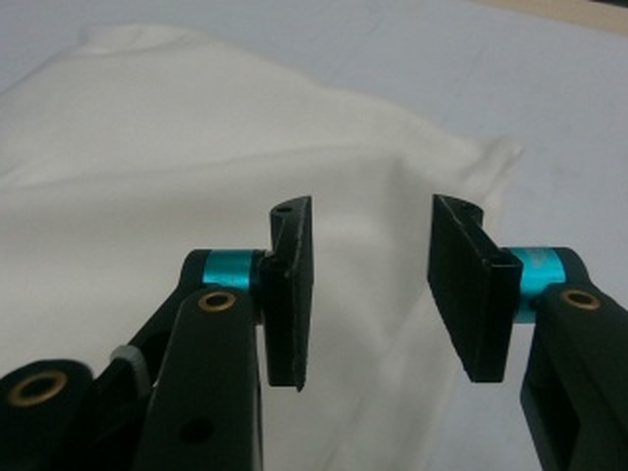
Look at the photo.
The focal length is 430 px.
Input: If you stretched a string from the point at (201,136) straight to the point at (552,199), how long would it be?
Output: About 17cm
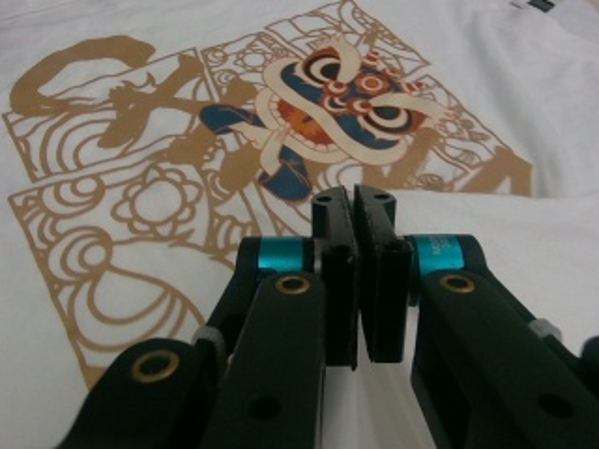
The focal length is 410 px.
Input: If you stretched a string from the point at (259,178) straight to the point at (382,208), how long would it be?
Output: About 11cm
